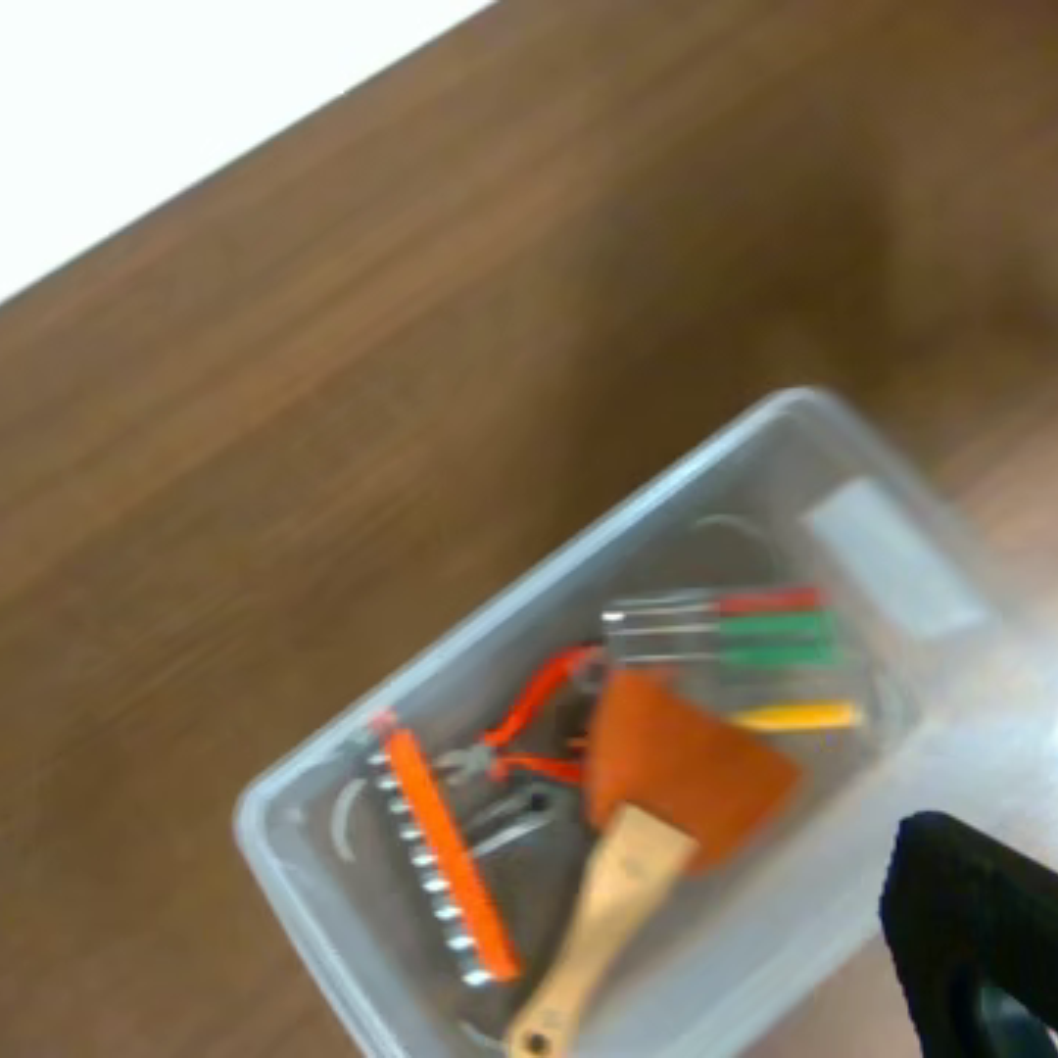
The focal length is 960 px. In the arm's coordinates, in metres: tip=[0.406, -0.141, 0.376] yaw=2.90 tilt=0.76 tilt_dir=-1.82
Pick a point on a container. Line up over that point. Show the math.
Container: at (794, 504)
Spot straight below the gripper: (430, 835)
Gap right in the picture ≈ 0.178 m
Gap up in the picture ≈ 0.158 m
Picture right, in the arm's axes = (cos(yaw), sin(yaw)) = (cos(2.90), sin(2.90)) = (-0.971, 0.239)
Picture up, in the arm's axes = (-sin(yaw), cos(yaw)) = (-0.239, -0.971)
Move = gap right × picture right + gap up × picture up = 0.178 × (-0.971, 0.239) + 0.158 × (-0.239, -0.971) = (-0.211, -0.111) m
New position = tip + move = (0.406, -0.141) + (-0.211, -0.111) = (0.195, -0.252) m
Distance to move = √((-0.211)² + (-0.111)²) = 0.238 m
Lined up before the move (within 0.02 m)? 0.238 ≥ 0.02, so no
